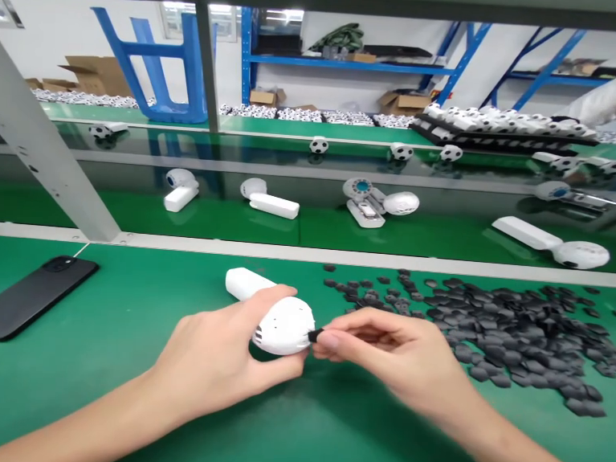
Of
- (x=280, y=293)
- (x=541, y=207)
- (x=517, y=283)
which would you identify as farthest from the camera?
(x=541, y=207)

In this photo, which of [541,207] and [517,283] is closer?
[517,283]

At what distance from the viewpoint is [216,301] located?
0.322m

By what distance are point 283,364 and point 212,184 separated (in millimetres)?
1270

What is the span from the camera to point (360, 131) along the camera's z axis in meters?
2.093

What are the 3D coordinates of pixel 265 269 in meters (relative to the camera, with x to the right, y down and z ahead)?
(-0.069, 0.081, 0.385)

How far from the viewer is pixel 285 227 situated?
0.542 metres

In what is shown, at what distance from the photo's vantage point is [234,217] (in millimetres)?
552

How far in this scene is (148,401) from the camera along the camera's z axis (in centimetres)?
16.5

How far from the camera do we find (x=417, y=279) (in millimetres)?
439

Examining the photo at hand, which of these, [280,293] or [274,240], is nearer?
[280,293]

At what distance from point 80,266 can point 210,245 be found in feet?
0.639

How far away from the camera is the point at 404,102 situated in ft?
8.072

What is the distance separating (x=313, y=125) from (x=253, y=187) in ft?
6.028

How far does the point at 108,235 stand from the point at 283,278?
1.036 ft

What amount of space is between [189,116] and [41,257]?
957 millimetres

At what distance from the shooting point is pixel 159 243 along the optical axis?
15.12 inches

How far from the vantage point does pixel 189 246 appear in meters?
0.381

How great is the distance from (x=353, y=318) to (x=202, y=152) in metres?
1.207

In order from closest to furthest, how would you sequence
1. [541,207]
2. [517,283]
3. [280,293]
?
1. [280,293]
2. [517,283]
3. [541,207]

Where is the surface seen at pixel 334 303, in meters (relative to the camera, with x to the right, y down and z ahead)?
(0.035, 0.137, 0.367)

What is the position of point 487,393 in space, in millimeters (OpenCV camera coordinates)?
(197, 242, 314)
